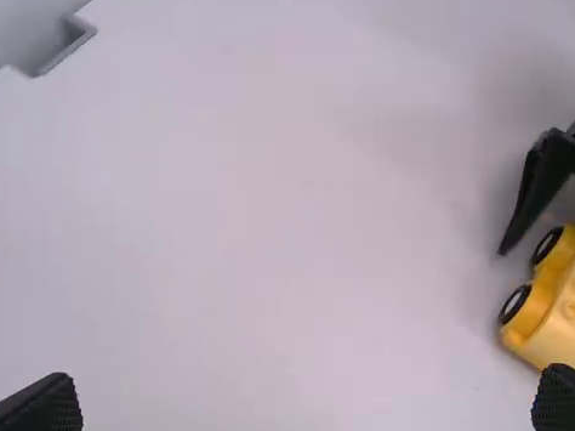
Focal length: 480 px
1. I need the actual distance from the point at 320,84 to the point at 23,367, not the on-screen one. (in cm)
27.0 cm.
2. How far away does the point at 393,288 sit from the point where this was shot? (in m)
0.286 m.
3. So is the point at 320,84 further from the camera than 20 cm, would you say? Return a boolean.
True
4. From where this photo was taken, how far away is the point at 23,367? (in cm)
26.1 cm.
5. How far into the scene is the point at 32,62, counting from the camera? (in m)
0.378 m.
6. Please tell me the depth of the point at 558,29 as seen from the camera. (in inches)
15.7 in.
